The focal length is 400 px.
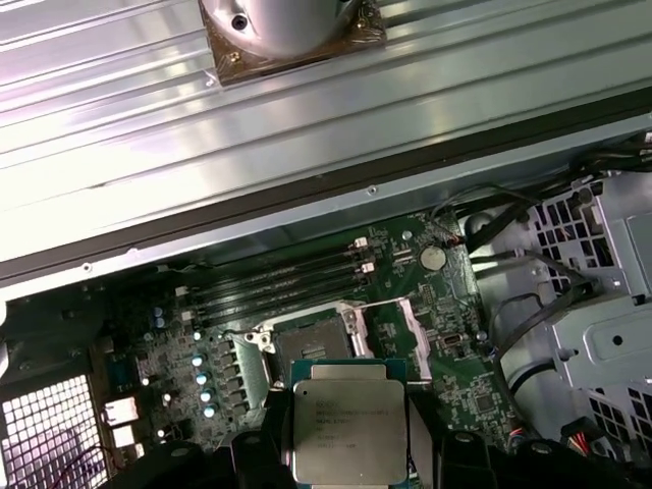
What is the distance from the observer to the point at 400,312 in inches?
12.94

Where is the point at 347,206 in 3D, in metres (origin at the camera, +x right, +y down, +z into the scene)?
(0.010, -0.020, 0.188)

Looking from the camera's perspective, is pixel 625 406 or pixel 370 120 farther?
pixel 370 120

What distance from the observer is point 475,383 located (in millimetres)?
322

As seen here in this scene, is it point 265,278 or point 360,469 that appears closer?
point 360,469

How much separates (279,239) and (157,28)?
0.849ft

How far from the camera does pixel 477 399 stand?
1.052ft

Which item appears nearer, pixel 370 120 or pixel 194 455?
pixel 194 455

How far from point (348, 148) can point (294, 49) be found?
0.100m

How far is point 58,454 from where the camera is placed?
250mm

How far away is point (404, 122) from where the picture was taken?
1.216 feet

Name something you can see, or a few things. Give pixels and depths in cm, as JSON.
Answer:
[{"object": "cpu", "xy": [348, 418], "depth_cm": 14.8}]

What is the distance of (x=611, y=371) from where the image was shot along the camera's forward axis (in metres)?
0.242

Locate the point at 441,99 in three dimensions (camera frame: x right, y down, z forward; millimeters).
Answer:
(107, -140, 372)

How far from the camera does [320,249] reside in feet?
1.088

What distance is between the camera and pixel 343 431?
148 millimetres

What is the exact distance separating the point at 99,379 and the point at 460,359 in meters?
0.283

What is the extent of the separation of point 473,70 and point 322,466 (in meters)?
0.364
